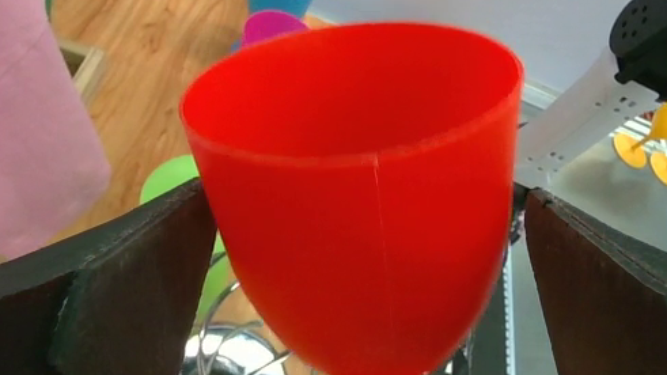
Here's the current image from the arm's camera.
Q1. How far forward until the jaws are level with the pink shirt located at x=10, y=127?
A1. 10.9 centimeters

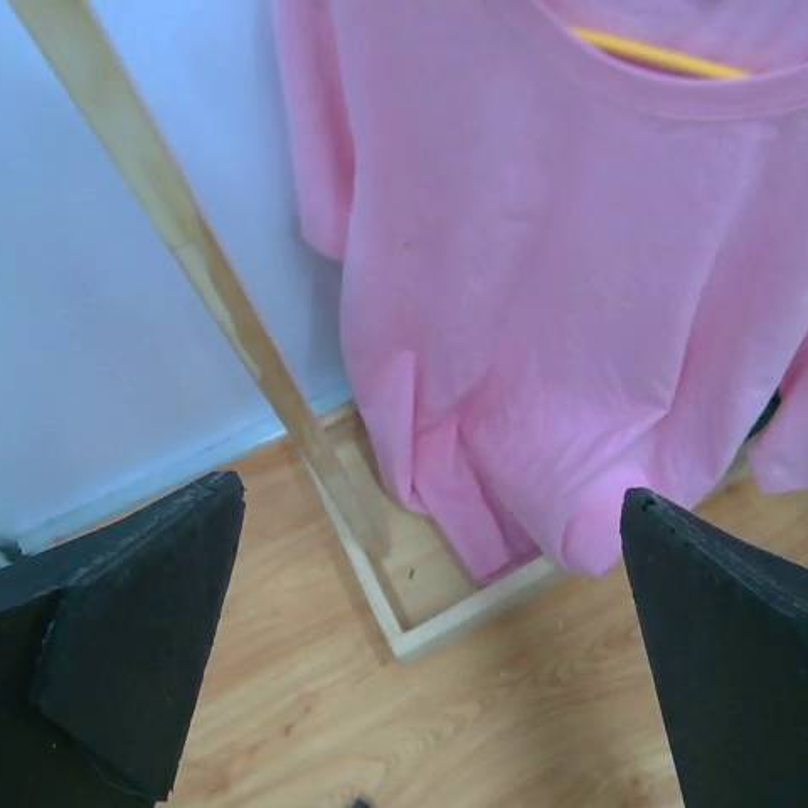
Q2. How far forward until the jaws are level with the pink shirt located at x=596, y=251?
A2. 25.4 centimeters

